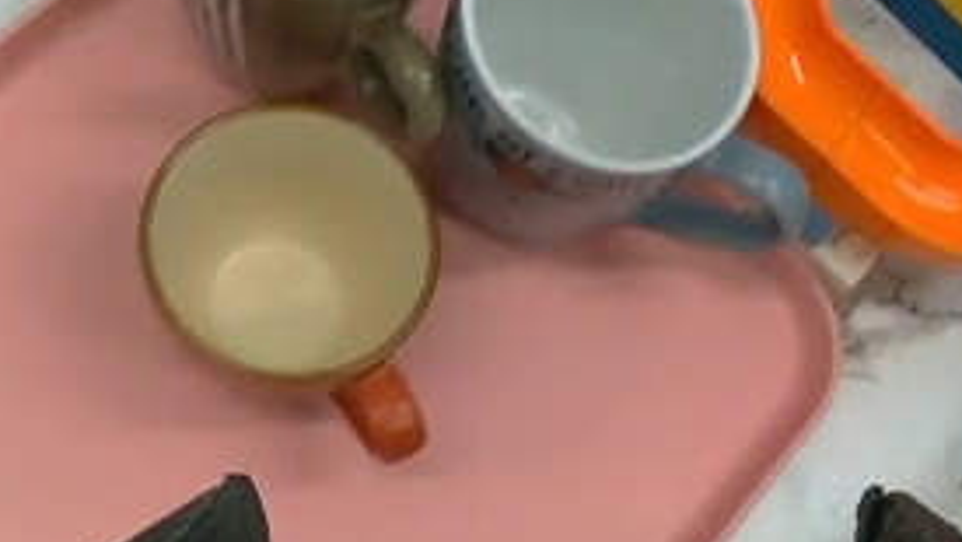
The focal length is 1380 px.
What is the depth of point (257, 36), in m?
0.31
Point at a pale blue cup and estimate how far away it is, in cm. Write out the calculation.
Location: (596, 54)
Endpoints: (444, 62), (759, 68)
Span in pixels = √((759 − 444)² + (68 − 62)²) = 315 px
Physical span ≈ 7.1 cm
Depth = focal length × physical span / span in pixels = 1380 × 7.1 / 315 = 31.1 cm
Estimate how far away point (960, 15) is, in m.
0.42
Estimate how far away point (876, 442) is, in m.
0.40
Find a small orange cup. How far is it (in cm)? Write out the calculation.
Location: (285, 222)
Endpoints: (159, 169), (419, 320)
Span in pixels = √((419 − 159)² + (320 − 169)²) = 301 px
Physical span ≈ 6.5 cm
Depth = focal length × physical span / span in pixels = 1380 × 6.5 / 301 = 29.8 cm
